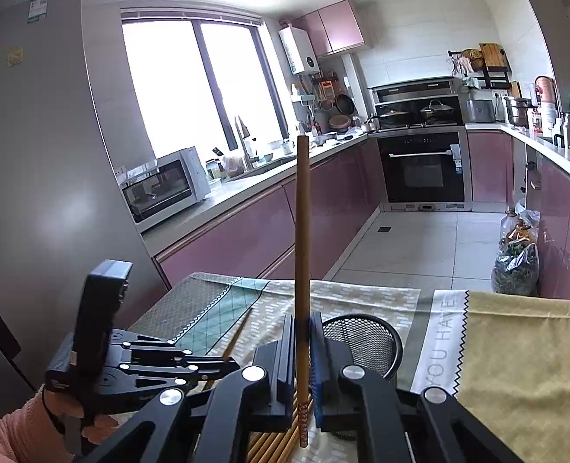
<question>Which is the more distant of the point at <351, 146> and the point at <434, 405>?
A. the point at <434, 405>
B. the point at <351, 146></question>
<answer>B</answer>
<question>I'd like the distance from the camera to the point at <428, 206>.
A. 2.22 metres
B. 1.14 metres</question>
<answer>A</answer>
<question>What is the distance between the camera and the point at <253, 146>?
A. 3.34 metres
B. 1.85 metres
C. 6.04 metres</question>
<answer>B</answer>
<question>Work out how far the point at <435, 134> is from the camera's viewpoint.
A. 7.30 metres
B. 14.30 metres
C. 3.72 metres
D. 1.90 metres</question>
<answer>D</answer>
<question>How much distance separates the camera from the point at <331, 230>?
A. 3.08 metres
B. 5.48 metres
C. 1.74 metres
D. 9.73 metres</question>
<answer>C</answer>
<question>Check whether the distance from the camera to the point at <178, 288> exceeds 0.4 metres.
A. No
B. Yes</question>
<answer>B</answer>
<question>what is distance between the point at <351, 146> and the point at <434, 405>
A. 1.02 metres
B. 4.83 metres
C. 0.47 metres
D. 2.22 metres</question>
<answer>D</answer>
